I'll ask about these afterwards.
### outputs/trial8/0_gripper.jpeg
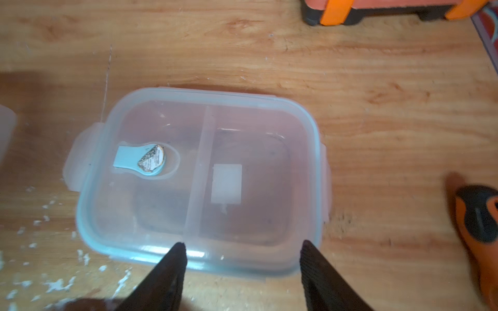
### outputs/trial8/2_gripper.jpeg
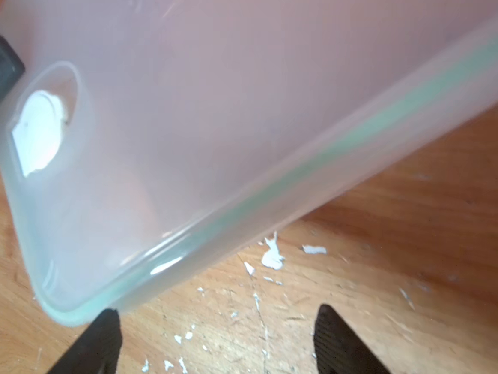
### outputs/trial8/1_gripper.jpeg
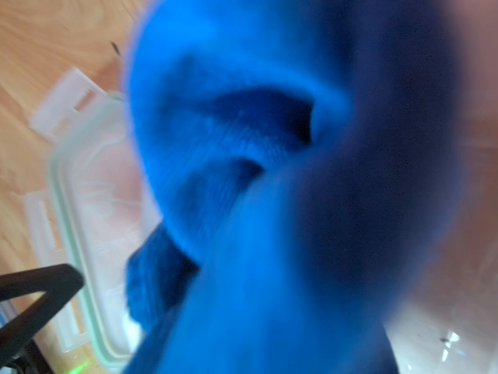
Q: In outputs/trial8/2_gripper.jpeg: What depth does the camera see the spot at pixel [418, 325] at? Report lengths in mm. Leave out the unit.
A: 126
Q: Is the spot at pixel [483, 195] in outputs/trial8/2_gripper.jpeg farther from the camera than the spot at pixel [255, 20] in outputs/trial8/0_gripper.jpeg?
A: no
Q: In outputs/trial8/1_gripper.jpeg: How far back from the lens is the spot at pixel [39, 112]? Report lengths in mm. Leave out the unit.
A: 231
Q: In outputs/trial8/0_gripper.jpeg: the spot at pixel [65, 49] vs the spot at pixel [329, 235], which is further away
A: spot at pixel [65, 49]
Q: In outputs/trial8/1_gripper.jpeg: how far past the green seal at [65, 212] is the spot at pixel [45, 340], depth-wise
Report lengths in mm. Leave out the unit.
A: 60
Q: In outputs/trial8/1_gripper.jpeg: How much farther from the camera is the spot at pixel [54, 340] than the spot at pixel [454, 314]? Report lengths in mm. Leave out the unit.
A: 189
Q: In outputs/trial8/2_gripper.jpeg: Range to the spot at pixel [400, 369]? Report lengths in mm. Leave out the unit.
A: 129
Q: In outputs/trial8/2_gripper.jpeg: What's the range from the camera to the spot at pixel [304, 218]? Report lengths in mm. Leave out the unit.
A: 142
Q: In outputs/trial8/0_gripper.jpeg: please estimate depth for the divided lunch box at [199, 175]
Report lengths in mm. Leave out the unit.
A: 215
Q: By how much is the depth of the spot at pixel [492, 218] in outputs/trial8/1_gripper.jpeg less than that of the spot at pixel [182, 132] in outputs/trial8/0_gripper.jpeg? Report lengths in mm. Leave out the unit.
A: 160
